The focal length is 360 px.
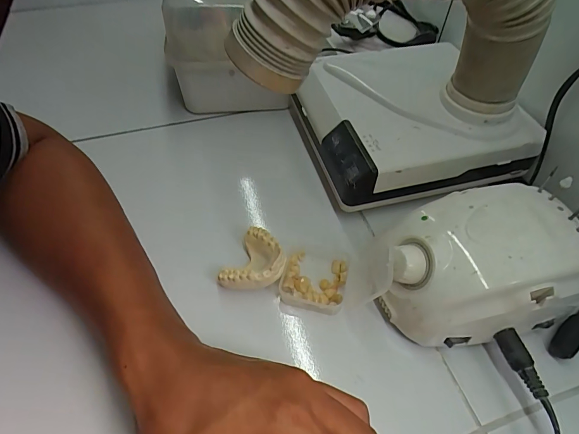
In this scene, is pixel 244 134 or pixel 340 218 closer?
pixel 340 218

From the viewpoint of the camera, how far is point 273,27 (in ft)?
0.707

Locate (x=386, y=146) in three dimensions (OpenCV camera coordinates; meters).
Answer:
(0.091, -0.065, 0.328)

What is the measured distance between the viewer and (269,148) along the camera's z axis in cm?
48.1

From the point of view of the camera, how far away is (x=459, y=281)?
243mm

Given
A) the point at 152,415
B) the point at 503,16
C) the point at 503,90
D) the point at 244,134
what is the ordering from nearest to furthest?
the point at 152,415 → the point at 503,16 → the point at 503,90 → the point at 244,134

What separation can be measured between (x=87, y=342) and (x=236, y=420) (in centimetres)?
14.8

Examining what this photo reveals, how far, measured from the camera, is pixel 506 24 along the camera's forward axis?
258 mm

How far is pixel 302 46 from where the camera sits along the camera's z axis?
22.6cm

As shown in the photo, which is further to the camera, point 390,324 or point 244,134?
point 244,134

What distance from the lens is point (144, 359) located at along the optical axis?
0.211 metres

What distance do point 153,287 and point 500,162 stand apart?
1.081 ft

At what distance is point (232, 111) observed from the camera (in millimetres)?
452

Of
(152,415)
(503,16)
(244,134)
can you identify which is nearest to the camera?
(152,415)

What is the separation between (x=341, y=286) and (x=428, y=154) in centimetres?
14.1

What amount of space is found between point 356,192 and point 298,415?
19.2cm

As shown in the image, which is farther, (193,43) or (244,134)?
(244,134)

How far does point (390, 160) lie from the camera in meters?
0.318

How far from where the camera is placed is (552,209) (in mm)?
263

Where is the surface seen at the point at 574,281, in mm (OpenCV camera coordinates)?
(200, 45, 244)

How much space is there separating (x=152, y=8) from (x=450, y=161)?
493 millimetres

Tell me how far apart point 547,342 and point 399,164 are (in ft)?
0.610

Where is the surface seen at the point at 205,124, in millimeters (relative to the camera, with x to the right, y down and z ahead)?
(-106, -118, 455)
